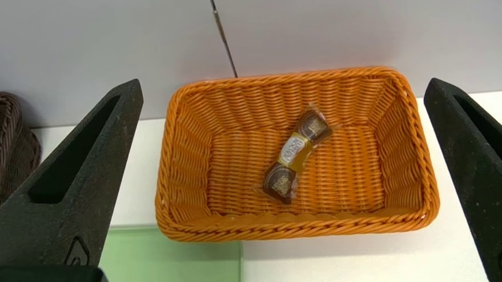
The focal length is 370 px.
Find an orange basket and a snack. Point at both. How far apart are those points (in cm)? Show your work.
Orange basket: at (368, 188), depth ≈ 45.5 cm
Snack: at (312, 132), depth ≈ 45.7 cm
Difference in the image plane ≈ 9.7 cm
Depth difference = 45.7 - 45.5 = 0.2 cm
Distance = √(difference in the image plane² + depth difference²) = √(9.7² + 0.2²) = 9.7 cm
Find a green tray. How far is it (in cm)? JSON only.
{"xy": [162, 269], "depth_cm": 45.2}
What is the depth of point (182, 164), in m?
0.453
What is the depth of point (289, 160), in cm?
44.4
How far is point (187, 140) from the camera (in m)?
0.473
